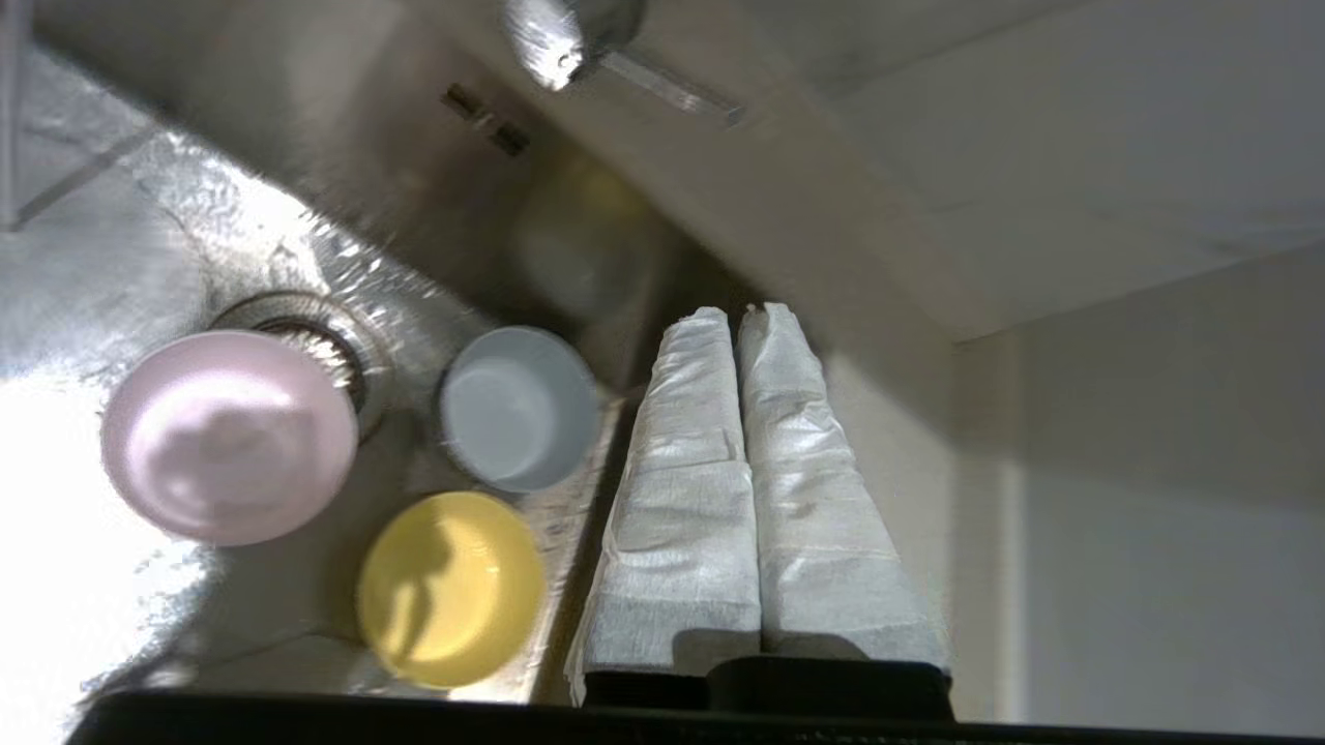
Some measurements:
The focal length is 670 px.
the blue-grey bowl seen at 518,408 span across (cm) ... 12.6
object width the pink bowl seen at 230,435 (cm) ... 13.1
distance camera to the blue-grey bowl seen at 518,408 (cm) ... 54.0
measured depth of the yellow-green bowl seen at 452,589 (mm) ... 467
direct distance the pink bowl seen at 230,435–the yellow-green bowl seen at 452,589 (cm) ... 17.4
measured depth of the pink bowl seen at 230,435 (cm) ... 40.8
